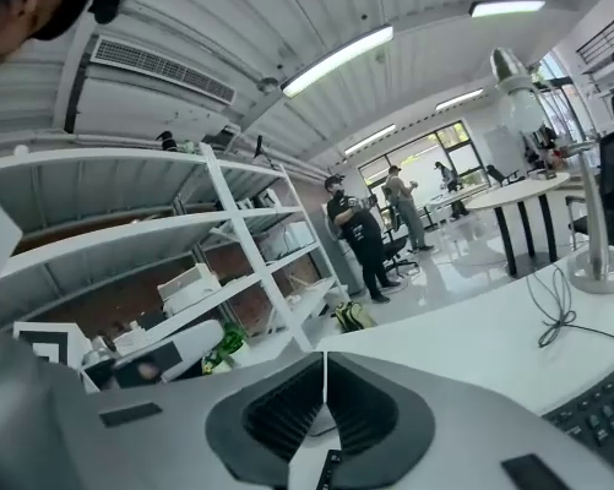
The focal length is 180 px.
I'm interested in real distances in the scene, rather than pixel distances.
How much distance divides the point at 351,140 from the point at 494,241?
11.779ft

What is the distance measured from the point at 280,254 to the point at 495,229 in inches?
132.62

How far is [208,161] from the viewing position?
1147mm

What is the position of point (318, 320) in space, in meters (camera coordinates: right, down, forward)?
(0.121, 0.890, 2.089)

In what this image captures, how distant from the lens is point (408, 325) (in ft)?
1.26

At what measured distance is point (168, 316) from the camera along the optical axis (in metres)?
0.76

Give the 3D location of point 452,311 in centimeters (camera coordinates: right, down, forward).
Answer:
(33.1, 14.9, 33.3)

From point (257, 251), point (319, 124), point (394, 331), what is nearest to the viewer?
point (394, 331)

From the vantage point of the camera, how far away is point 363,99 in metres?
2.65

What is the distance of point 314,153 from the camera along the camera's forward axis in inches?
147.56

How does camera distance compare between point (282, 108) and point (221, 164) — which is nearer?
point (221, 164)

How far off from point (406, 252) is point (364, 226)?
75.88 inches

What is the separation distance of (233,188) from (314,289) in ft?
4.10

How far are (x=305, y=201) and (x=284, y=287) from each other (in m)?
2.22

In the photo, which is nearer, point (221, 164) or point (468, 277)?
point (221, 164)

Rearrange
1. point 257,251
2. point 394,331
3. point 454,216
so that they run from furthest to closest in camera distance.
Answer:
point 454,216 → point 257,251 → point 394,331

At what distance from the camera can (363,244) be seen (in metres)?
2.09

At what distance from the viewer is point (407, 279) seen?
234.5 centimetres

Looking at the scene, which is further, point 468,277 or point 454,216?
point 454,216

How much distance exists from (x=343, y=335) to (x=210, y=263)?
4.723 ft

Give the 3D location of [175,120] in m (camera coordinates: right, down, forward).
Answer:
(-1.179, -1.113, 1.347)

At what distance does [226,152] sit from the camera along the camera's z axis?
2.08m

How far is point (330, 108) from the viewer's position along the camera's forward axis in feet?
8.73
